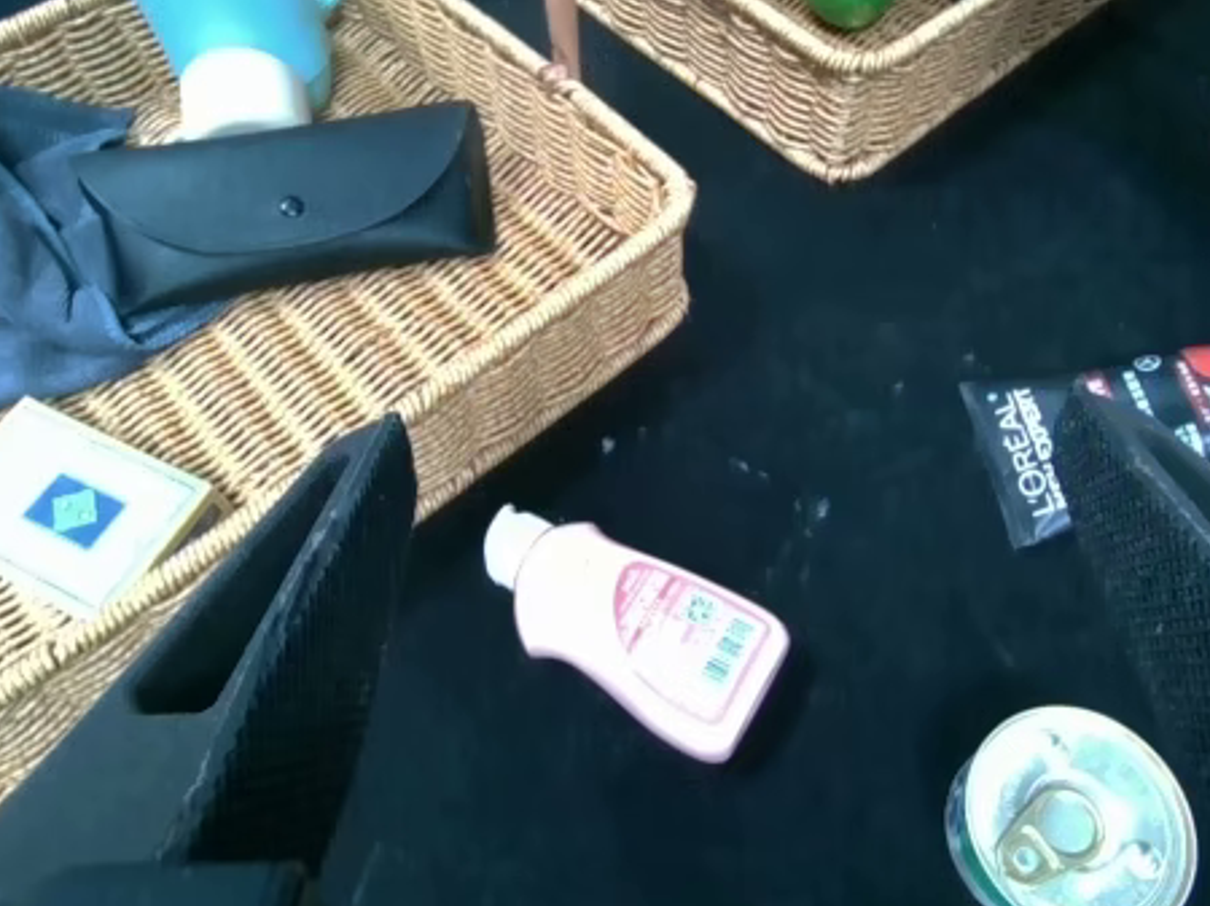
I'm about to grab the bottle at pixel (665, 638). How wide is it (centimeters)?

4 centimeters

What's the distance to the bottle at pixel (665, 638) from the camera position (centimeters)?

29 centimeters

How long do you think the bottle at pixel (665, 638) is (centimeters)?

11 centimeters

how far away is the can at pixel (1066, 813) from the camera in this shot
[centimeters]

26 centimeters

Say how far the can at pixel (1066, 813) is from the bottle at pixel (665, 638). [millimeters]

132 millimeters

